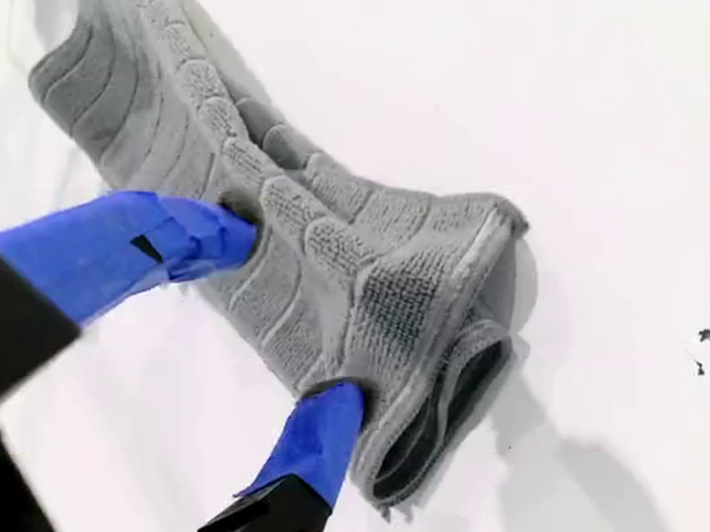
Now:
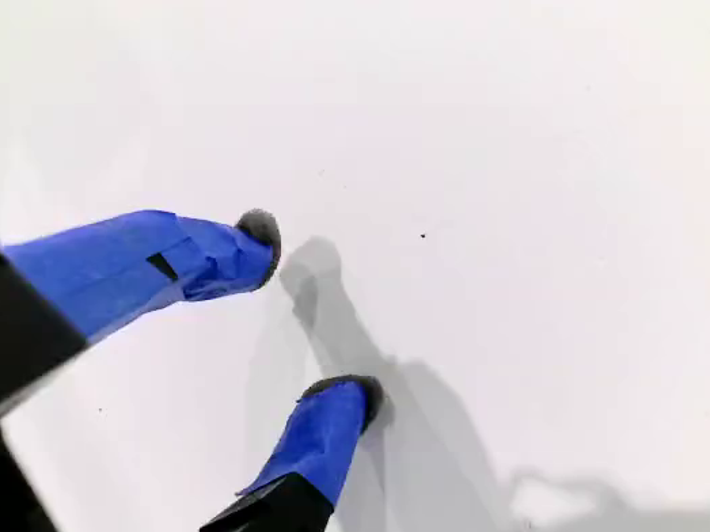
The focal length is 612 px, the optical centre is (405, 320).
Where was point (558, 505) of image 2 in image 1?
out of view
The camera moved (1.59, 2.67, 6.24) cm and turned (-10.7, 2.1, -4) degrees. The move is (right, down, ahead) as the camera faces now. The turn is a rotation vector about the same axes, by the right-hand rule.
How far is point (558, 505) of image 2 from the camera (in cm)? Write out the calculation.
Same point in image 1: out of view, so can't triangulate
Estimated depth ≈ 12.4 cm
